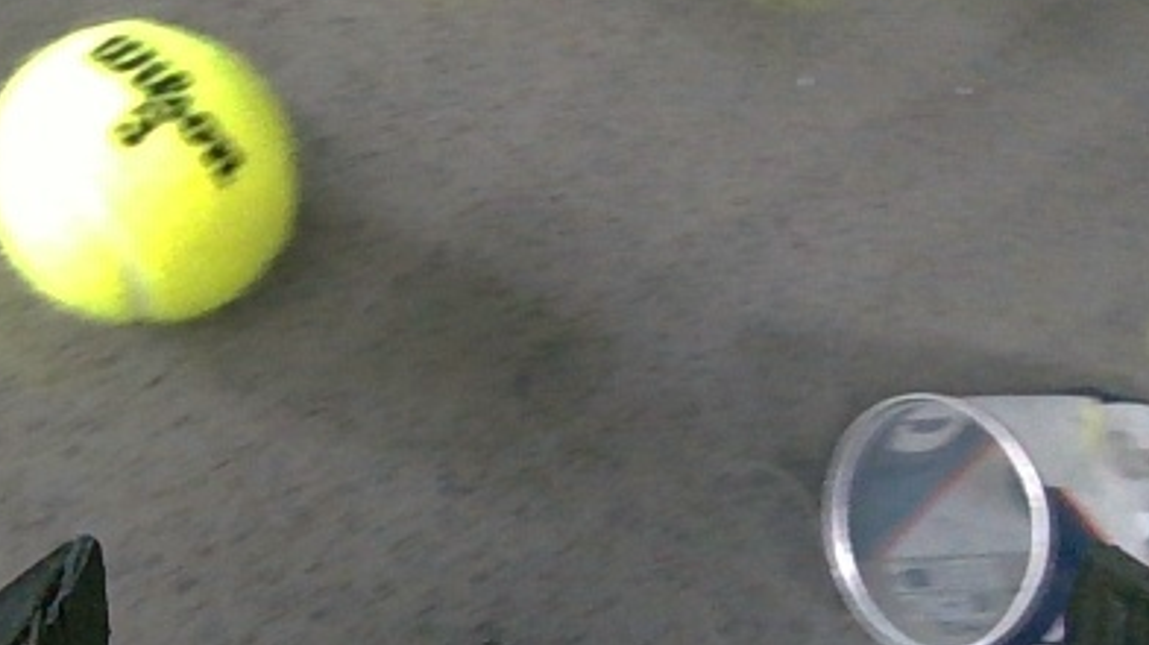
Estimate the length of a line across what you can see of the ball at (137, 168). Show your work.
True span ≈ 6.5 cm
Edge pixels: (137, 21), (137, 321)
Apparent span = 321 − 21 = 300 px
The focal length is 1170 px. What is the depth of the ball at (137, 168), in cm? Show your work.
Depth = focal length × true span / apparent span = 1170 × 6.5 / 300 = 25.4 cm
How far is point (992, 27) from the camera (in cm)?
52.6
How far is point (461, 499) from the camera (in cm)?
31.2
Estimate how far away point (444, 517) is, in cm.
30.8
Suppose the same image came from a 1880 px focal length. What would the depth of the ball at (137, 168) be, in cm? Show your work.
Depth = focal length × true span / apparent span = 1880 × 6.5 / 300 = 40.7 cm
